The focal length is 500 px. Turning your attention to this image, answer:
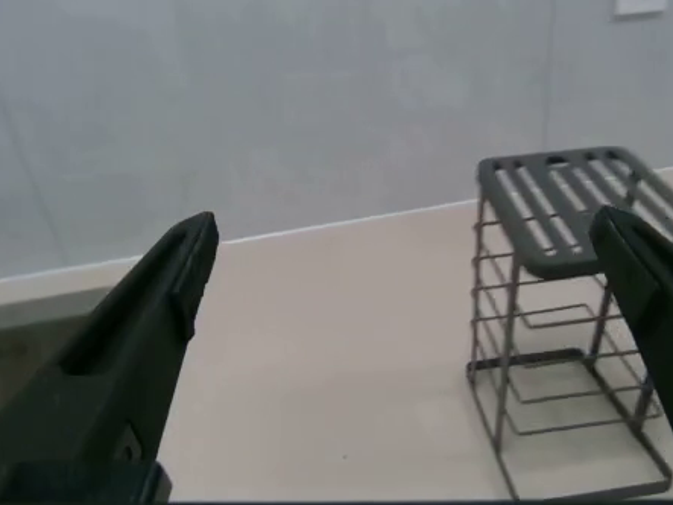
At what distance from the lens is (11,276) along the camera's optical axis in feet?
2.561

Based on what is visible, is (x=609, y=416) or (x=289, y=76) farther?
(x=289, y=76)

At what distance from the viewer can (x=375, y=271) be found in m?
0.657

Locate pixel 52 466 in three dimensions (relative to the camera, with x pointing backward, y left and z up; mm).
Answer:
(-65, 36, -27)

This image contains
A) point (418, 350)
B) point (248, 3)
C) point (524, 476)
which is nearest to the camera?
point (524, 476)

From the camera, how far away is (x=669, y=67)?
2.529ft

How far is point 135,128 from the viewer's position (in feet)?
2.321

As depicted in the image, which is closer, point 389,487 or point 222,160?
point 389,487

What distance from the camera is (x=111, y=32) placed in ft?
2.142

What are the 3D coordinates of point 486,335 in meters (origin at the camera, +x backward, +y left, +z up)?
(-0.516, -0.160, -0.088)

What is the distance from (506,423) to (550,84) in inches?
22.60

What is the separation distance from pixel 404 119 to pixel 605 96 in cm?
34.0

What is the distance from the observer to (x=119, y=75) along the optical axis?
0.676 meters

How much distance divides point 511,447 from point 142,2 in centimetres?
66.2

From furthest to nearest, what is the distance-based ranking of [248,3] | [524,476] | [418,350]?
1. [248,3]
2. [418,350]
3. [524,476]

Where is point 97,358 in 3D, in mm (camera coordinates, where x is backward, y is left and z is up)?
(-85, 40, -18)

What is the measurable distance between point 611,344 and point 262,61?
1.840ft

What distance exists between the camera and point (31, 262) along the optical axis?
77.5 centimetres

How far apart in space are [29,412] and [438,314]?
0.512m

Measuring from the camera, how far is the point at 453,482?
0.367m

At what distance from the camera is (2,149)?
69.9cm

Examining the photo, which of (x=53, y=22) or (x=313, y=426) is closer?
(x=313, y=426)

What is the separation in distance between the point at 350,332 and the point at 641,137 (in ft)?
2.128
